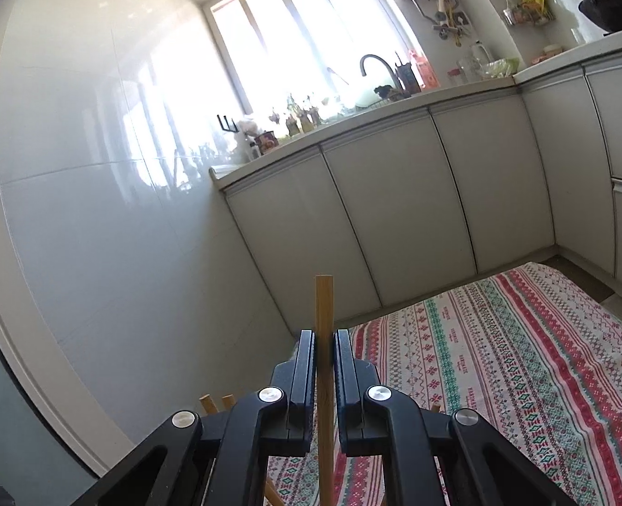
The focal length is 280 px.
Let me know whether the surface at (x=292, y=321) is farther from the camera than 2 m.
no
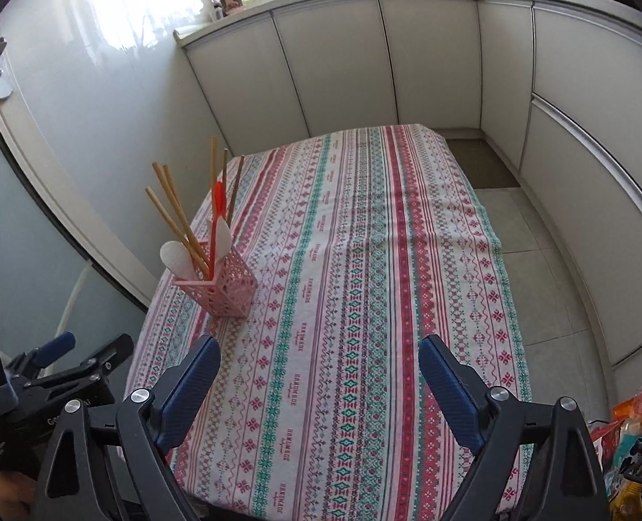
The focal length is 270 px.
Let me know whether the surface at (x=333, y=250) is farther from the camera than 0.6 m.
no
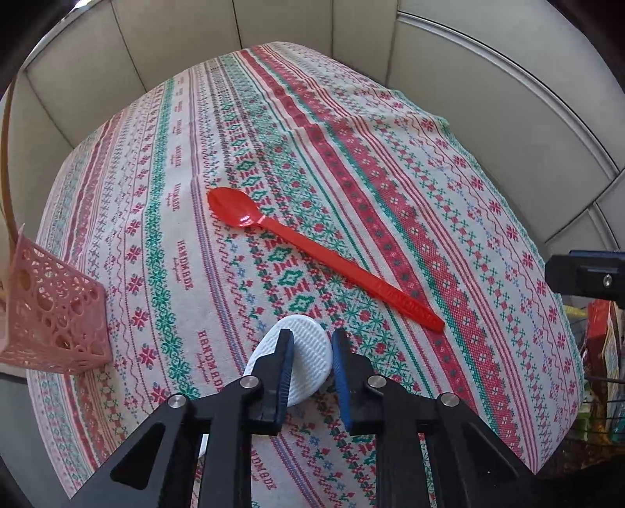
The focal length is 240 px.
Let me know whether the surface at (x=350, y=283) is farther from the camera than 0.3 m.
no
